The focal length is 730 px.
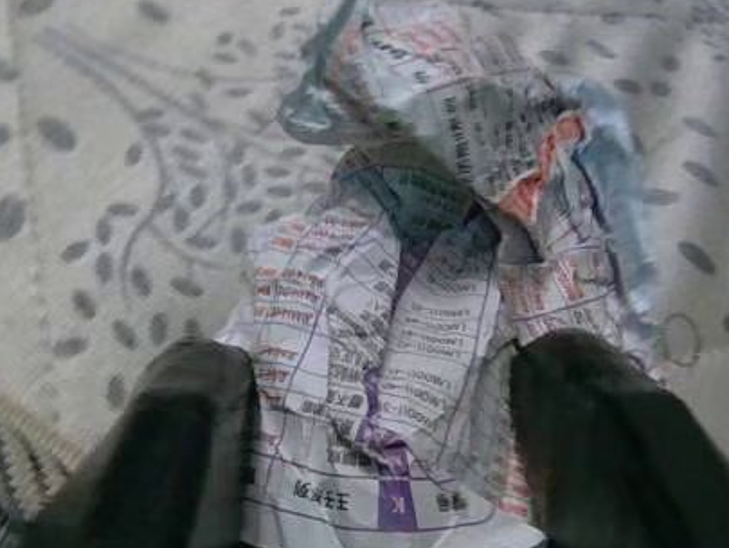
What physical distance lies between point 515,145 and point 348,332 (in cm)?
3.7

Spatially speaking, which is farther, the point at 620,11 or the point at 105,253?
the point at 620,11

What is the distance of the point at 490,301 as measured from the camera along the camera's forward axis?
0.107 m

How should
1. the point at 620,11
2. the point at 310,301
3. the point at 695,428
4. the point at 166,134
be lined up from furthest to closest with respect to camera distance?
the point at 620,11 > the point at 166,134 > the point at 310,301 > the point at 695,428

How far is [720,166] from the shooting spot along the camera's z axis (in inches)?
6.06

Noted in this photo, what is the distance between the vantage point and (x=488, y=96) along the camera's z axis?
0.101m

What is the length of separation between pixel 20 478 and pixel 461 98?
0.236 ft

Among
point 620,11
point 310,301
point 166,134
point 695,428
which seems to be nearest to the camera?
point 695,428

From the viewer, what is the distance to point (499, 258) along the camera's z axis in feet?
0.364

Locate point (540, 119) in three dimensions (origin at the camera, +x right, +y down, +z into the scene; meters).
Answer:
(0.026, -0.023, 0.111)

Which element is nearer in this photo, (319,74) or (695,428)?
(695,428)

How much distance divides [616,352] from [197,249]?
60 mm

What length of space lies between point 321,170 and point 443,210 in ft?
0.073

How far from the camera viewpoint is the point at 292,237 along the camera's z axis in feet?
0.356

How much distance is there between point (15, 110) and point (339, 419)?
0.074 m

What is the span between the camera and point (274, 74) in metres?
0.136

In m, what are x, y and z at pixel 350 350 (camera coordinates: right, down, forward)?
(-0.002, 0.010, 0.095)

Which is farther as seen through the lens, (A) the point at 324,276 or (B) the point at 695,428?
(A) the point at 324,276

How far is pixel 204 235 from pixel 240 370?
2.6 centimetres

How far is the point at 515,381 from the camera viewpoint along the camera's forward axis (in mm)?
106

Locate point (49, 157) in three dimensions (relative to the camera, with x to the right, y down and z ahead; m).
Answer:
(-0.049, -0.018, 0.112)

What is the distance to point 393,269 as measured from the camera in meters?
0.104

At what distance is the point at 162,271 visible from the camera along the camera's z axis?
10.3 cm
